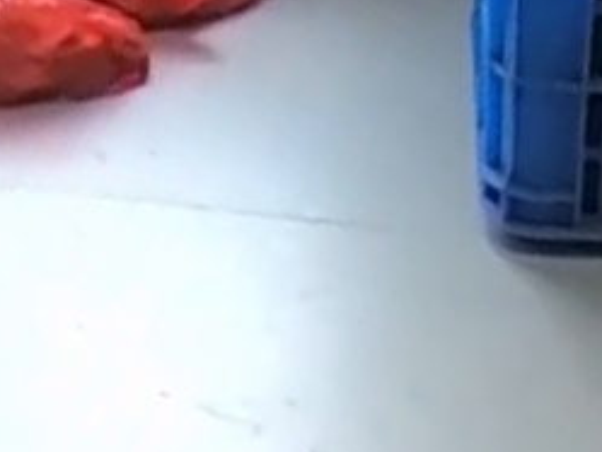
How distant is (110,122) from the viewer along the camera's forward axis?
113.4 centimetres

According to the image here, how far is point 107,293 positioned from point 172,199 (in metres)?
0.11

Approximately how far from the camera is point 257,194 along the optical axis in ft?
3.34

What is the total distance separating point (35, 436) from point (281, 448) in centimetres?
12.9

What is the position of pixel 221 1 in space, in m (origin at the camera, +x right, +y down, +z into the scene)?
(-0.068, -0.194, 1.341)

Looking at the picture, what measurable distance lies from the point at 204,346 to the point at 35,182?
252 mm

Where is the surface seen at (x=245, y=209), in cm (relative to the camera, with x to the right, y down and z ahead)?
(-3.6, -1.1, 101.0)

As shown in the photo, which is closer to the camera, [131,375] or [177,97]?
[131,375]

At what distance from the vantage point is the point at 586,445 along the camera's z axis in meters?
0.79

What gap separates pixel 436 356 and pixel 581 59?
18.8cm

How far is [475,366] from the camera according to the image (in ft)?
2.76

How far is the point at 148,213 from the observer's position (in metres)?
1.01

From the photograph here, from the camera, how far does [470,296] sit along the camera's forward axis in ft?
3.00

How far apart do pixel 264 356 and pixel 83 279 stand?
0.476 feet

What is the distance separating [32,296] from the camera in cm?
92.7

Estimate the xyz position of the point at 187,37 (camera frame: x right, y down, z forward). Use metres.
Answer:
(-0.092, -0.154, 1.264)

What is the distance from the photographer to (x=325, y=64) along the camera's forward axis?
1195mm

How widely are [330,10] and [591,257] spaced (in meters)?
0.41

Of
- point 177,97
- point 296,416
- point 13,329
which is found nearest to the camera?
point 296,416

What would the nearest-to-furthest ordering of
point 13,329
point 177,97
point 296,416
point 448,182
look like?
1. point 296,416
2. point 13,329
3. point 448,182
4. point 177,97

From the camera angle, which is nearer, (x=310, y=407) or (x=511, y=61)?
(x=310, y=407)

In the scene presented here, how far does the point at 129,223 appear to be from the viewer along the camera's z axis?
1.00 meters

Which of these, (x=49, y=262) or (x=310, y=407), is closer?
(x=310, y=407)
